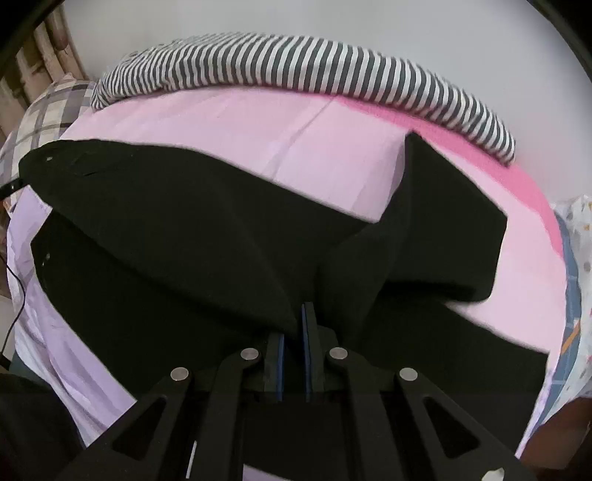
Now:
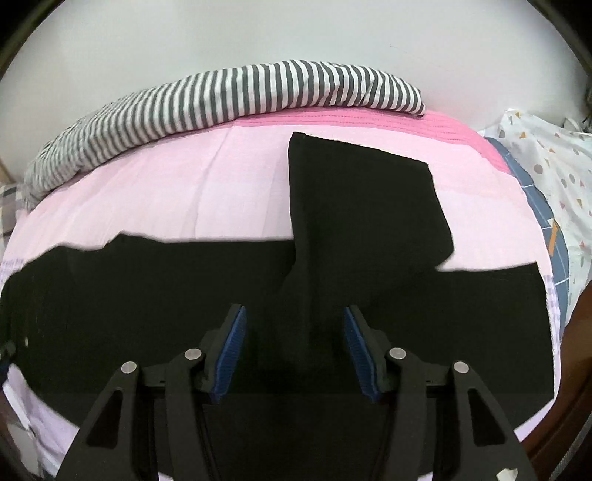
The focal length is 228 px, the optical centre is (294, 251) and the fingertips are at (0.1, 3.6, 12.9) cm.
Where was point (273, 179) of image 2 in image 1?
[364, 166]
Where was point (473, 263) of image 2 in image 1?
[499, 325]
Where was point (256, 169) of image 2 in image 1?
[348, 150]
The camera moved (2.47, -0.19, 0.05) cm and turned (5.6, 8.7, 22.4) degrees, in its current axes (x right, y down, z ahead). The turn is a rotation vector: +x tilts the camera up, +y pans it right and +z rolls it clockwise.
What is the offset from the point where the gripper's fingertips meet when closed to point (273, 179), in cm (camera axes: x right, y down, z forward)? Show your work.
Match in image 1: (364, 166)
Lens distortion: too large to triangulate
Estimated depth ≈ 24.8 cm
Right of the camera ≈ -2.4 cm
Down from the camera ≈ -8.1 cm
From the fingertips = (right, down, depth) - fingertips = (-2.4, -8.1, 24.8) - (0.1, 3.6, 12.9) = (-2.5, -11.7, 11.9) cm
Between the fingers? no
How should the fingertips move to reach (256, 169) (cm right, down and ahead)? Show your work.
Match in image 1: (348, 150)
Lens distortion: too large to triangulate
Estimated depth ≈ 25.8 cm
Right of the camera ≈ -4.6 cm
Down from the camera ≈ -9.8 cm
From the fingertips = (right, down, depth) - fingertips = (-4.6, -9.8, 25.8) - (0.1, 3.6, 12.9) = (-4.7, -13.4, 12.9) cm
Between the fingers? no
